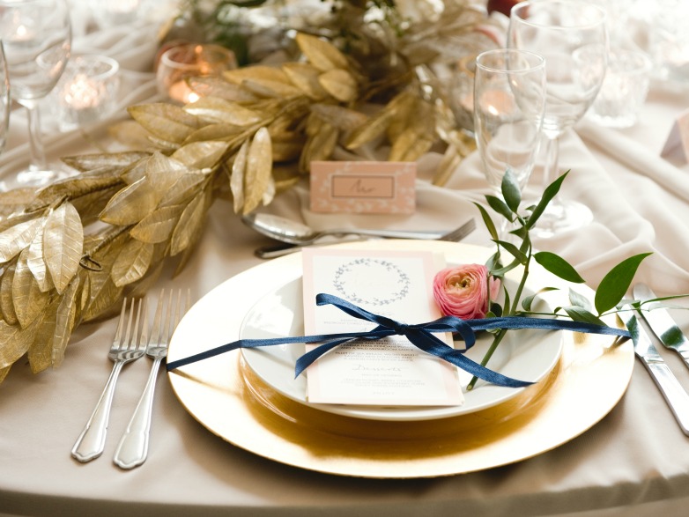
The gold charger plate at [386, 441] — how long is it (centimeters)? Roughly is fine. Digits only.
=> 30
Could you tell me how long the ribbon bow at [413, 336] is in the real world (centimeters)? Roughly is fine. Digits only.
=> 33
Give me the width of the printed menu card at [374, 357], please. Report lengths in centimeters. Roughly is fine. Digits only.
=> 10
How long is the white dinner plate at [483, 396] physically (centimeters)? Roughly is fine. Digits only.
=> 22
